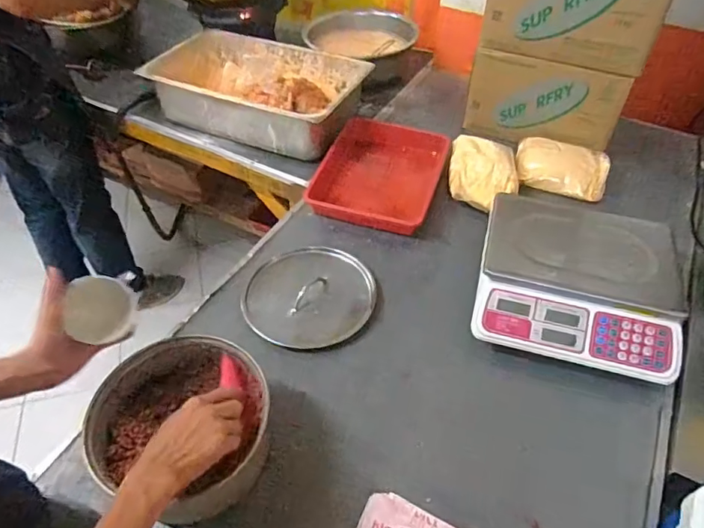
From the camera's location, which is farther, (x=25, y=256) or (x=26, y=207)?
(x=25, y=256)

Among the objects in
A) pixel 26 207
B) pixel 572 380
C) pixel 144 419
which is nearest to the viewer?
pixel 144 419

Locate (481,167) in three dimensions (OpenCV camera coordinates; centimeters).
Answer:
(29.5, -22.1, 114.1)

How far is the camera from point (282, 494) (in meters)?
0.708

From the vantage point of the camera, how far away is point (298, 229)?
1.068m

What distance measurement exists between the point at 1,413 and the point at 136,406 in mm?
1236

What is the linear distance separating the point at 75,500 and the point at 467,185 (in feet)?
3.072

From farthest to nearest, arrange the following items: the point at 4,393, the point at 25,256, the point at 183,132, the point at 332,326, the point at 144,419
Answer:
the point at 25,256 > the point at 183,132 > the point at 332,326 > the point at 144,419 > the point at 4,393

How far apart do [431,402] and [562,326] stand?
25.4 centimetres

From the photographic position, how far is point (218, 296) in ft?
3.067

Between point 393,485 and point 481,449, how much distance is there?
0.485 feet

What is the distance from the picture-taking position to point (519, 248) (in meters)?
0.896

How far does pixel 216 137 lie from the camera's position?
1.279 meters

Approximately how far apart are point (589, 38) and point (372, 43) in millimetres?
575

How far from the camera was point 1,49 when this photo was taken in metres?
1.147

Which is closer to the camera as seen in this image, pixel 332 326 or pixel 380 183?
pixel 332 326

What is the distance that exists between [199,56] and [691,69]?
52.48 inches

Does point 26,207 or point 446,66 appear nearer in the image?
point 26,207

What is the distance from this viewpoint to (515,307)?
85.2cm

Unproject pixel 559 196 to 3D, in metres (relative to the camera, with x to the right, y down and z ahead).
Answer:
(0.498, -0.162, 1.198)

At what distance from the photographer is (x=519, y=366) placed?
827mm

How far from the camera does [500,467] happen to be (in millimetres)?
748

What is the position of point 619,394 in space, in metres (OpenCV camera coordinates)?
(0.420, 0.205, 0.786)
